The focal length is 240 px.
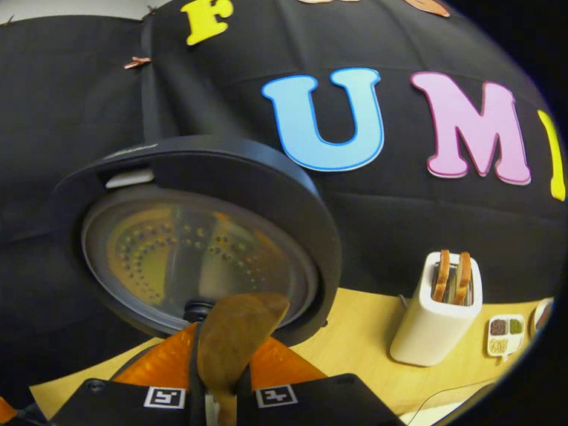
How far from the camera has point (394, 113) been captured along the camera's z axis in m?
0.51

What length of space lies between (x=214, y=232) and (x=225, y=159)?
6.8 cm

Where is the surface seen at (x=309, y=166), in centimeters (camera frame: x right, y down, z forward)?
(7.4, -14.2, 64.1)

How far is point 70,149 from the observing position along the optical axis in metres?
0.58

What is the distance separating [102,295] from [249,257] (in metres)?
0.17

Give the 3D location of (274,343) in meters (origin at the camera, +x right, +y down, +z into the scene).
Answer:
(0.000, 0.077, 0.108)

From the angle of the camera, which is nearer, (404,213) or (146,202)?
(146,202)

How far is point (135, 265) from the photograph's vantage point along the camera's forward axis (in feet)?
0.56

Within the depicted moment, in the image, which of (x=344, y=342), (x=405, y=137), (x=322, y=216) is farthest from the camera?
(x=405, y=137)

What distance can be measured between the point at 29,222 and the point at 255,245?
91.8cm

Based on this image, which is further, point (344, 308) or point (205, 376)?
point (344, 308)

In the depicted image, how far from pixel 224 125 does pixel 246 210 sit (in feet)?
2.04

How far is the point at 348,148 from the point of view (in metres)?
0.60

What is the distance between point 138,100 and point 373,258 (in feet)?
3.21

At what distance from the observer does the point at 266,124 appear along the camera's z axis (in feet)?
2.07

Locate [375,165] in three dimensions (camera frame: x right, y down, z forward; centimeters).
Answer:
(24.7, -13.9, 58.4)

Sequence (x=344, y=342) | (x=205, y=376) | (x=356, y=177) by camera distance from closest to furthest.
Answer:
1. (x=205, y=376)
2. (x=344, y=342)
3. (x=356, y=177)

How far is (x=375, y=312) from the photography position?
1.624ft

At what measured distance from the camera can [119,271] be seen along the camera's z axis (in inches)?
6.83

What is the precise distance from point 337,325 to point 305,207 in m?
0.47

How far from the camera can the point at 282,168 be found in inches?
4.14

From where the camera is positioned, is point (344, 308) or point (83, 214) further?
point (344, 308)

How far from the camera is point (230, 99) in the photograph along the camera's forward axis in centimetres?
62.0
